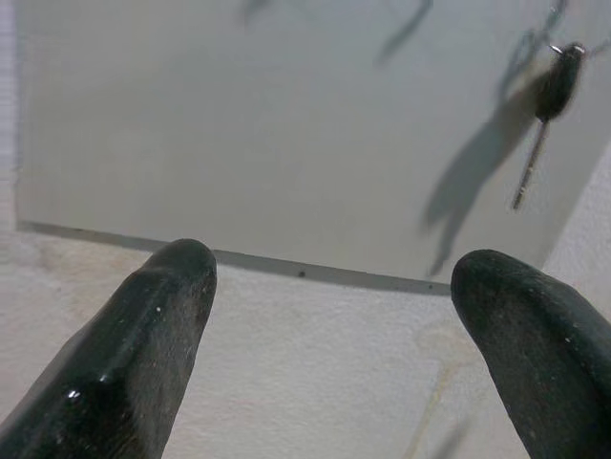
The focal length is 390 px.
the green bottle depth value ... Green bottle not visible
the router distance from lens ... No router visible
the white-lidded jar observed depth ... Can't see any white-lidded jar
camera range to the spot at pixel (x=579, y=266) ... 0.24 metres
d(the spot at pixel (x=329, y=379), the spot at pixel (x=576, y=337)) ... 0.20 metres
